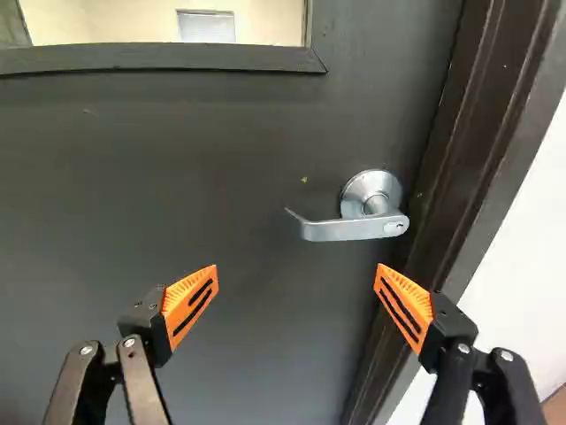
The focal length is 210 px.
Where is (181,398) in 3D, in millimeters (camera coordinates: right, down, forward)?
(-249, 404, 473)

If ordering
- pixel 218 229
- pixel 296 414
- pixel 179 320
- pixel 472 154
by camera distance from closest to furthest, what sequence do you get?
pixel 179 320 → pixel 472 154 → pixel 218 229 → pixel 296 414

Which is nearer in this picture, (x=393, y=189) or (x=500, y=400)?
(x=500, y=400)

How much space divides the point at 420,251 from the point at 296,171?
0.686 feet

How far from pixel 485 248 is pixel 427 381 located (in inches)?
15.25

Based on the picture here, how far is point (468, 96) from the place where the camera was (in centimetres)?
21.1

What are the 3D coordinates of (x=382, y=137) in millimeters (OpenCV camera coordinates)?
(115, -106, 264)

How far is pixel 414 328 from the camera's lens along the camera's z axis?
0.12 metres

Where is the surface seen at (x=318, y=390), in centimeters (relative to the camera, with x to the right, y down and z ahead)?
(7.1, 42.6, 53.0)

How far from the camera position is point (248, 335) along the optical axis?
403 millimetres

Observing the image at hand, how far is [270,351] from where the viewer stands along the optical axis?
1.421 feet

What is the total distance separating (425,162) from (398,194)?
0.166 feet

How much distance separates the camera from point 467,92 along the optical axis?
0.21 meters

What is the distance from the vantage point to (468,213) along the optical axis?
0.23 meters

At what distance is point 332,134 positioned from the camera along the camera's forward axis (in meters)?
0.26

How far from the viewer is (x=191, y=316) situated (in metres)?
0.15

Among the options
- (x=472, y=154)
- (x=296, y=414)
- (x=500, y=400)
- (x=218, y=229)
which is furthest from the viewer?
(x=296, y=414)

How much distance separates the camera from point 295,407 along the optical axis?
0.56m

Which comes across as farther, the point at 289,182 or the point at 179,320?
the point at 289,182

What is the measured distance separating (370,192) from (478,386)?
8.52 inches

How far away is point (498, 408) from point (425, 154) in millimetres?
264

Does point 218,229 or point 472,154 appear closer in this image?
point 472,154

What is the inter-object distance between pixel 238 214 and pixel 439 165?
0.26 metres
